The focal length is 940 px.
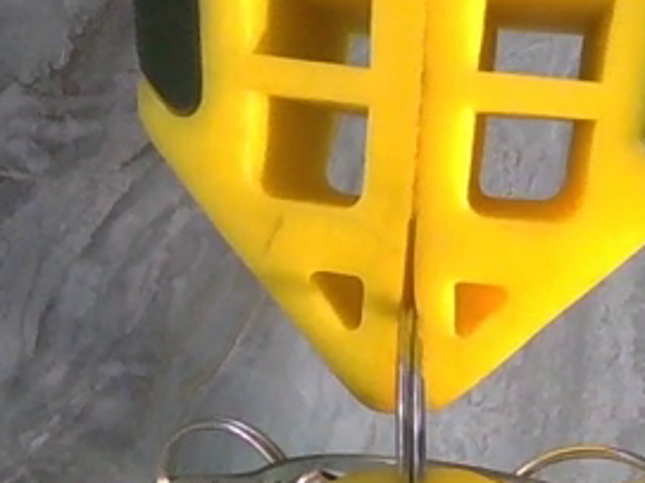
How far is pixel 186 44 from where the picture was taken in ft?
0.262

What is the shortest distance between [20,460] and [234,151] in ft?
0.844

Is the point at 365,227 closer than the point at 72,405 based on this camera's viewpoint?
Yes

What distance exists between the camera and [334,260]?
3.34 inches

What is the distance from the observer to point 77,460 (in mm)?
306

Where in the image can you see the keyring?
[408, 417]

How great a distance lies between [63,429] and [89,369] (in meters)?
0.021

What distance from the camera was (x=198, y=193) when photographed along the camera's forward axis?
3.36 inches

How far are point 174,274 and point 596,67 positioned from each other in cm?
27.2

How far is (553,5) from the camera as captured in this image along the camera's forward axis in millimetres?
75

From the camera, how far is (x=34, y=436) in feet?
1.032

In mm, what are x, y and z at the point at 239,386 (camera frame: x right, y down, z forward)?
(-26, 46, 306)

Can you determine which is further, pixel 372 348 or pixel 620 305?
pixel 620 305

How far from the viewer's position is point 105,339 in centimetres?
32.9

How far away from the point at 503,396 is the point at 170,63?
0.220 meters

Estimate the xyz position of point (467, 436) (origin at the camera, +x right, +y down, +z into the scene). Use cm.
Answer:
(4.3, 5.7, 27.7)

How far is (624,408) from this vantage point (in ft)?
0.884

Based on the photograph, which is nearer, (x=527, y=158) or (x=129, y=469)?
(x=129, y=469)
